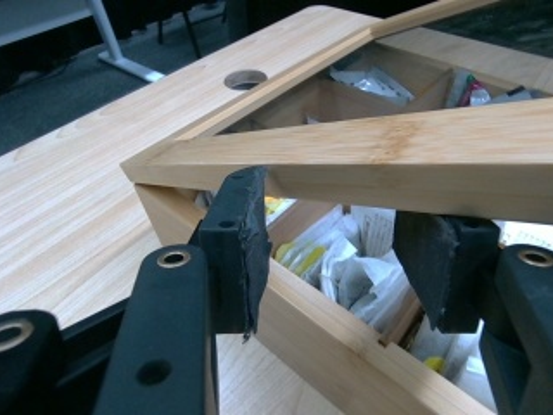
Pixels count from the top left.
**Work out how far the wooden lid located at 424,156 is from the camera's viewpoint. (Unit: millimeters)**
Approximately 78 mm.

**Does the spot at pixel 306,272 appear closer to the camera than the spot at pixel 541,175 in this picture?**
No.

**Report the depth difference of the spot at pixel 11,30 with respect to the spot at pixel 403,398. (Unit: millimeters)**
Approximately 1470 mm.

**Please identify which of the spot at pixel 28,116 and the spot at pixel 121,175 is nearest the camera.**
The spot at pixel 121,175.

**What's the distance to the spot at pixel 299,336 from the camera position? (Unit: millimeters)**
Approximately 164 mm.

